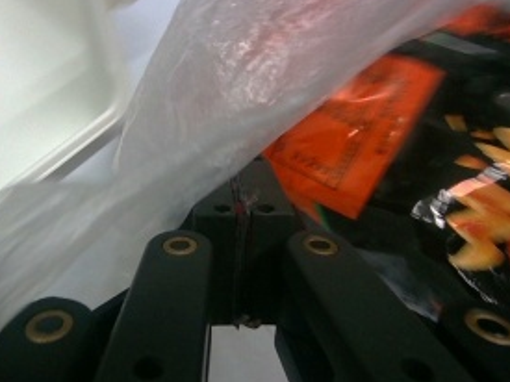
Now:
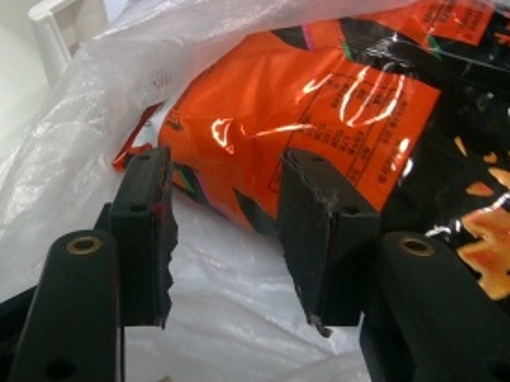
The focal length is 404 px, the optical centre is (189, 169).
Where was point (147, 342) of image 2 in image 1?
hidden
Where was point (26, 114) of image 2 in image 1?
[55, 85]
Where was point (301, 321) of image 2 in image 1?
hidden
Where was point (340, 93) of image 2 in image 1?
moved
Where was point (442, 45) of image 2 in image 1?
moved
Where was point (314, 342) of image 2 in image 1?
hidden
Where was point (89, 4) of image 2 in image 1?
out of view
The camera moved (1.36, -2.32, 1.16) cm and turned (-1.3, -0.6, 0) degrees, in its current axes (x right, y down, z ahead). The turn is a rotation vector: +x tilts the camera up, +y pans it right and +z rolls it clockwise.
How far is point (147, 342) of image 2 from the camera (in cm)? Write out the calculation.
Same point in image 1: hidden, so can't triangulate
Depth: about 15.6 cm
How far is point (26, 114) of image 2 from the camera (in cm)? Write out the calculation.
Same point in image 1: (55, 85)
Lens distortion: small
Without the rotation = (55, 85) rotated by (1.3, 0.6, 0) degrees = (59, 76)
Disparity in y = 76 - 114 = -38 px
Pixels from centre = 76 - 169 = -93 px
Depth = (focal length * move down - pixels from centre * move ahead) / disparity = (404 * (-2.32) - (-93) * 1.16) / (-38) = (-937.28 - (-107.88)) / (-38) = -829.4 / (-38) = 21.8 cm
